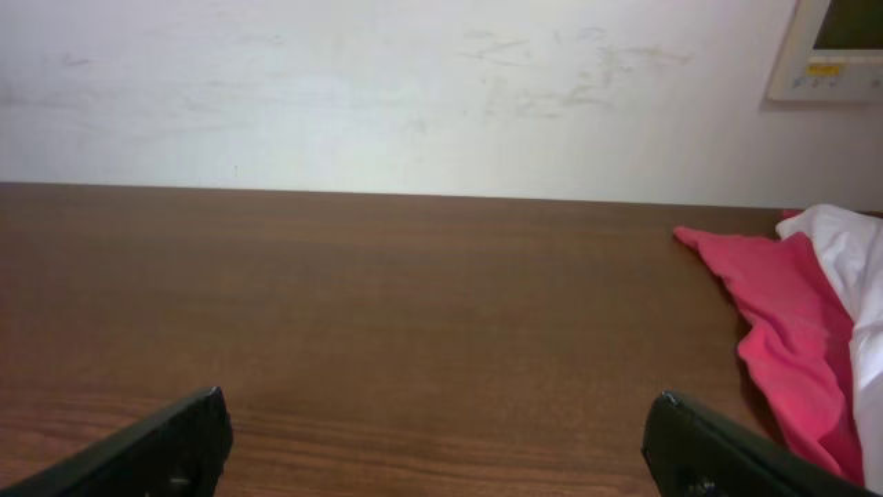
Q: Looking at the gripper, is the cloth at column 792, row 349 off to its left or its right?
(A) left (B) right
A: B
Q: If I'm looking through this camera, how far away is the cloth at column 792, row 349?
(A) 17.7 centimetres (B) 34.5 centimetres
A: B
